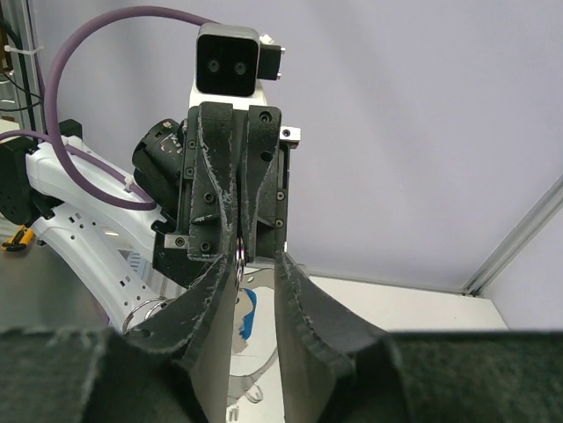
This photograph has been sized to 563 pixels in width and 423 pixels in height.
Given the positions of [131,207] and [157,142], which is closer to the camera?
[157,142]

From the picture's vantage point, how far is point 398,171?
30.01 inches

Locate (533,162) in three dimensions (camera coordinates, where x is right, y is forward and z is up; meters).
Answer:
(0.496, 0.777, 0.096)

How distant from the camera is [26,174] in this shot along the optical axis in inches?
15.05

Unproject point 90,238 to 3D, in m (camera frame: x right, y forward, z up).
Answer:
(-0.240, 0.459, -0.034)

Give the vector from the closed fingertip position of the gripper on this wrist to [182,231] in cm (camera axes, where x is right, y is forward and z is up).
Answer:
(-5.8, 10.9, 0.5)

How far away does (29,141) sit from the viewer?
36.5 cm

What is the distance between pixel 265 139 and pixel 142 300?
0.363 metres

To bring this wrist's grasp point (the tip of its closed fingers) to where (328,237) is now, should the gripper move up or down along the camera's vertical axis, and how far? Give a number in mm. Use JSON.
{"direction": "down", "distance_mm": 39}

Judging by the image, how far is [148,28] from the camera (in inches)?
21.99

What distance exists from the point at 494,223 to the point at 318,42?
0.577 meters

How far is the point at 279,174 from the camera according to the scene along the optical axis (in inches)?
10.57

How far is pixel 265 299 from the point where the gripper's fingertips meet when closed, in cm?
64.6

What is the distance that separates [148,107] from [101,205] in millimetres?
316

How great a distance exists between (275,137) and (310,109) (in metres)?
0.449

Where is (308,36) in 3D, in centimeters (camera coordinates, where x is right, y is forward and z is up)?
(4.1, 59.2, 27.1)

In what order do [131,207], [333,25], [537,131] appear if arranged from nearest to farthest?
[131,207], [333,25], [537,131]

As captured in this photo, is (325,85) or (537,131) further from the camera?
(537,131)

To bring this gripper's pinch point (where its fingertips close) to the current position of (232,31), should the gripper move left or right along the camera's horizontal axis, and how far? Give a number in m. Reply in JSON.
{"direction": "left", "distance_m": 0.023}

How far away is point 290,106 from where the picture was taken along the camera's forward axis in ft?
2.167

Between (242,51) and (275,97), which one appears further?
(275,97)

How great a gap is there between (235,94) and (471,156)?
24.63 inches

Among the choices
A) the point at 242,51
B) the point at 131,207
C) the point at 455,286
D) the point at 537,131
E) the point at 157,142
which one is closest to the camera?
the point at 242,51

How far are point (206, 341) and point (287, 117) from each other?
63.2cm

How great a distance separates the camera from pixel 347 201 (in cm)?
80.1

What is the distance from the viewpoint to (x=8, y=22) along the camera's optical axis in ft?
1.689

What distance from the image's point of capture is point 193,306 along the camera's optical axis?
0.295 ft
